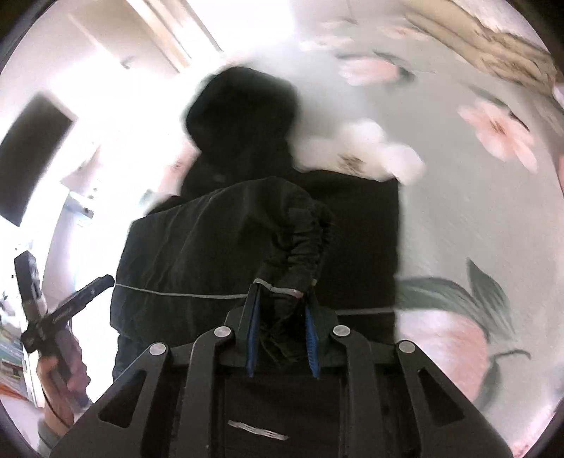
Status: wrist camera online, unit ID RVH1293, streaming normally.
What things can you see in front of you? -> I can see dark fabric, a pale sheet with a flower and leaf pattern, some folded beige fabric, and a dark mechanical device at the left edge.
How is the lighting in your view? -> The scene is brightly lit, with the pale areas looking washed out and the dark areas showing little detail.
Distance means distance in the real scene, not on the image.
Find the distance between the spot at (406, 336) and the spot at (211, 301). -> 0.207m
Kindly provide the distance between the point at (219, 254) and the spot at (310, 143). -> 0.268m
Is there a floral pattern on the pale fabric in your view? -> Yes, the pale fabric has a pattern of flowers and leaves.
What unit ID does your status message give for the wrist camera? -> The wrist camera's unit ID is RVH1293.
